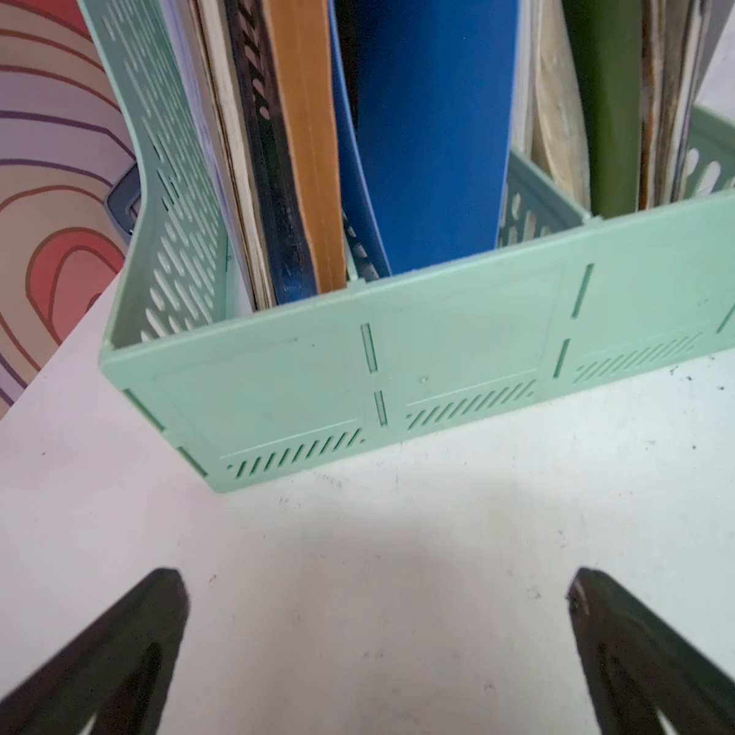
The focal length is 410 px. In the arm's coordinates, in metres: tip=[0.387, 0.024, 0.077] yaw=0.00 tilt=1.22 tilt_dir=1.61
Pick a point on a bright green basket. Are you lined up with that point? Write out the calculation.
Bright green basket: at (276, 391)
Going straight down, the gripper lands at: (396, 654)
Gap right in the picture ~ -0.037 m
Gap up in the picture ~ 0.066 m
Picture right, in the arm's axes = (cos(yaw), sin(yaw)) = (cos(0.00), sin(0.00)) = (1.000, 0.000)
Picture up, in the arm's axes = (-sin(yaw), cos(yaw)) = (0.000, 1.000)
Move = gap right * picture right + gap up * picture up = -0.037 * (1.000, 0.000) + 0.066 * (0.000, 1.000) = (-0.037, 0.066) m
Goal = tip + move = (0.387, 0.024) + (-0.037, 0.066) = (0.350, 0.090) m
Length of the move = sqrt((-0.037)**2 + 0.066**2) = 0.076 m
Lined up (within 0.02 m)? 0.076 >= 0.02, so no
